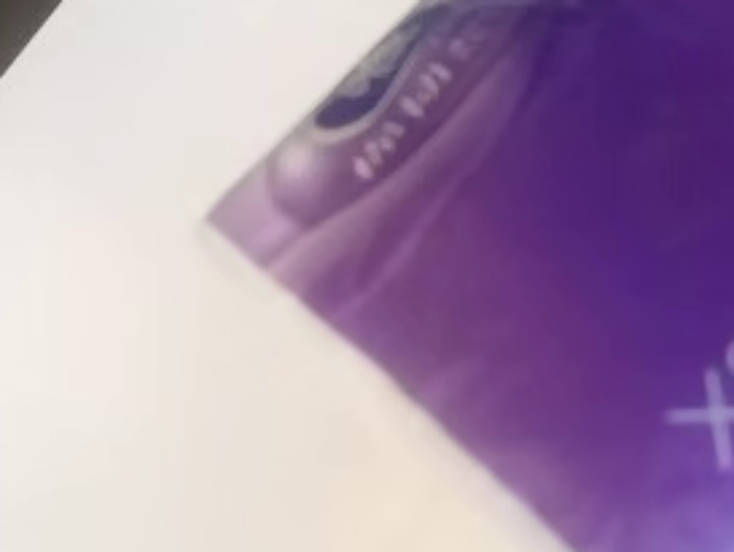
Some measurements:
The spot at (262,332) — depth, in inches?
10 inches

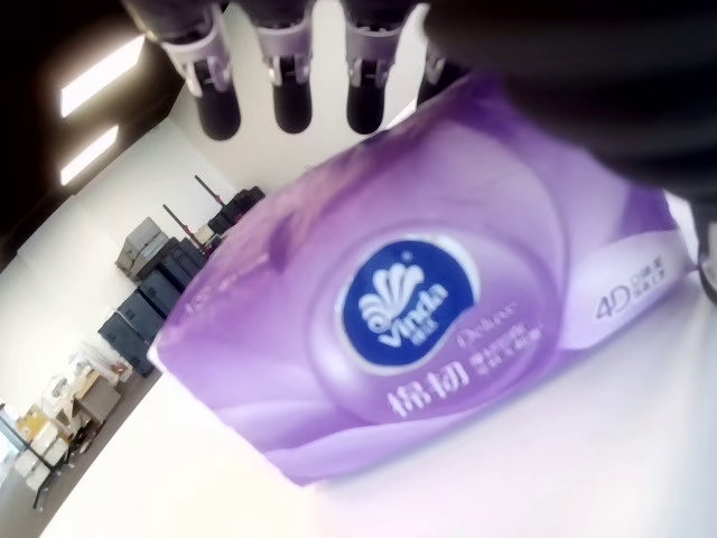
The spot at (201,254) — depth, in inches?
212 inches

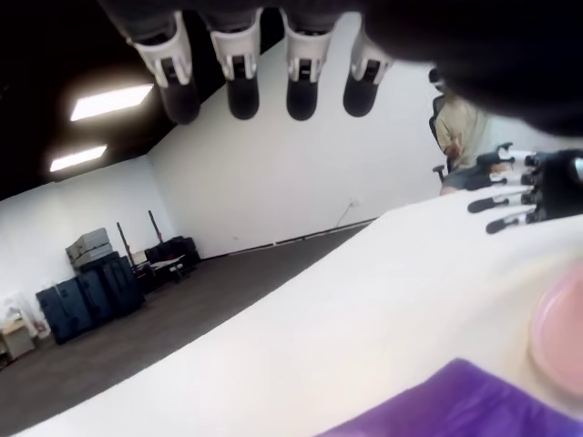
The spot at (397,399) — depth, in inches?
6 inches

